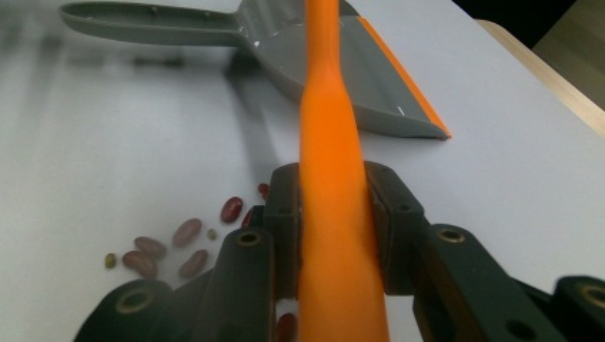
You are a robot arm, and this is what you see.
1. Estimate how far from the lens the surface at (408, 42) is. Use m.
0.327 meters.
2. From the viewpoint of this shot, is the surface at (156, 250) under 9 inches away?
Yes.
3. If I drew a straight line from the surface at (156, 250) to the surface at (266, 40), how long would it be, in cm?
18.7 centimeters.
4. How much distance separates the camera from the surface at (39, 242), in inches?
5.3 inches.
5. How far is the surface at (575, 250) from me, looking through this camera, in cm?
18.9 centimeters.
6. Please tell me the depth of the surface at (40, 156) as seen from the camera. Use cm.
16.1 centimeters.
